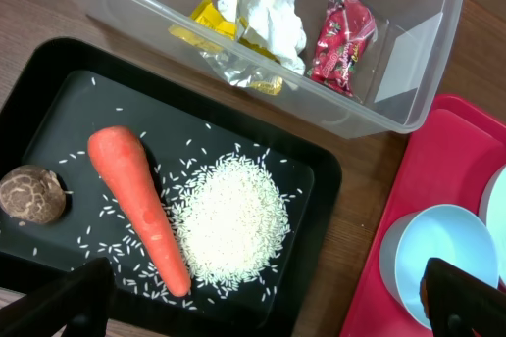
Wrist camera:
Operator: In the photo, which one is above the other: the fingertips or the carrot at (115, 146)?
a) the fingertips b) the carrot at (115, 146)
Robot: b)
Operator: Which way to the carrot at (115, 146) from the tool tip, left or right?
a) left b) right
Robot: a)
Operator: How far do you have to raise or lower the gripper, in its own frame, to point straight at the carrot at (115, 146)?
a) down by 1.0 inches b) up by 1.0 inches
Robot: a)
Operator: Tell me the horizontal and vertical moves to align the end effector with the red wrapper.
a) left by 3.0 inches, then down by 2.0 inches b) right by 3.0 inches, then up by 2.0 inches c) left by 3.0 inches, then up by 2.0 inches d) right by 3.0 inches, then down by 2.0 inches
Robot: b)
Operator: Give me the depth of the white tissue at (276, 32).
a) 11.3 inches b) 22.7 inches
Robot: a)
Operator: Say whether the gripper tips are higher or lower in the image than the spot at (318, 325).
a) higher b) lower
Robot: a)
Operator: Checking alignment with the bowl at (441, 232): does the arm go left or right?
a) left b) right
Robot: b)
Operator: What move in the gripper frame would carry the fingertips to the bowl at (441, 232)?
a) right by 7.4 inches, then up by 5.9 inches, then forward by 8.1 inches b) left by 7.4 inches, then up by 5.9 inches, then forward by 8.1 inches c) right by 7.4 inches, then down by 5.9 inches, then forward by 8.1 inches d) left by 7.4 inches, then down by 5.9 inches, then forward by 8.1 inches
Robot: c)
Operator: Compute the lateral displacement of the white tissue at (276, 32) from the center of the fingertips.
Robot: right by 0.2 inches
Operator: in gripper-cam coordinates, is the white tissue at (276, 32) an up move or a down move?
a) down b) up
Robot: b)
